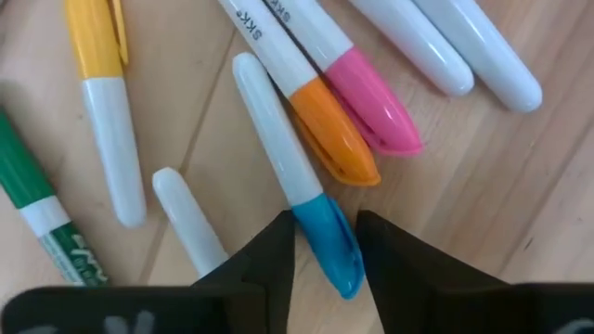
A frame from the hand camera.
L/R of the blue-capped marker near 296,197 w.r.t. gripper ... left
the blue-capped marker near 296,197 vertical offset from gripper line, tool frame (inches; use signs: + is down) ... -0.6
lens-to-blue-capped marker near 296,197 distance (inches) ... 3.7
